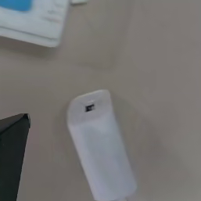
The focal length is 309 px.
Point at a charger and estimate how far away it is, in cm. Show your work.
Location: (102, 145)
Endpoints: (78, 155), (123, 142)
Span in pixels = sqrt((123 - 78)^2 + (155 - 142)^2) = 47 px
Actual span: about 2.5 cm
Distance = focal length * actual span / span in pixels = 309 * 2.5 / 47 = 16.4 cm
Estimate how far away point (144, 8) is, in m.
0.147
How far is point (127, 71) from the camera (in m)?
0.160
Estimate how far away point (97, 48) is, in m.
0.154
